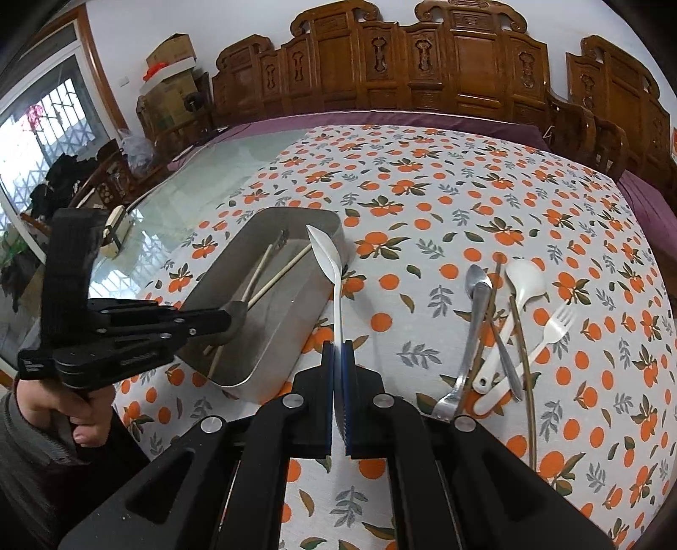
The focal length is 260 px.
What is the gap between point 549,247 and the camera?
9.89 inches

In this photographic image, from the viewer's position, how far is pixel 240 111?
1435 millimetres

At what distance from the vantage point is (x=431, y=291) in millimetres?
253

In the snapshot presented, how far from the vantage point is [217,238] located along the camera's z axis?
0.393 m

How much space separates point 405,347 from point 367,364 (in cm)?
3.8

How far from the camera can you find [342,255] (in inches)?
10.97

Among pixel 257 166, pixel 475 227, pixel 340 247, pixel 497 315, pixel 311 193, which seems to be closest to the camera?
pixel 497 315

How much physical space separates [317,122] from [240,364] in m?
1.164

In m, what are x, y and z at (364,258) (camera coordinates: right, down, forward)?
(0.031, -0.031, 0.298)

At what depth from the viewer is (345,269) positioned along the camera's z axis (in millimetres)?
293

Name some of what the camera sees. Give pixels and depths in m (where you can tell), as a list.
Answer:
- metal spoon (476, 291): 0.236 m
- white fork (554, 325): 0.189 m
- white plastic spoon (330, 263)

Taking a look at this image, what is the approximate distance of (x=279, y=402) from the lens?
0.253 feet

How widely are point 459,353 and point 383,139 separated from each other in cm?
49.9

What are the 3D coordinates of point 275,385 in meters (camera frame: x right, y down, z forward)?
(-0.053, 0.086, 0.209)

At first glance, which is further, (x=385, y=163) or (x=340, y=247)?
(x=385, y=163)

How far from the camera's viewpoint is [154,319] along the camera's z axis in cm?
17.5

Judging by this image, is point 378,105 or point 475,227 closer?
point 475,227

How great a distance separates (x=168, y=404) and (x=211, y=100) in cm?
211.5
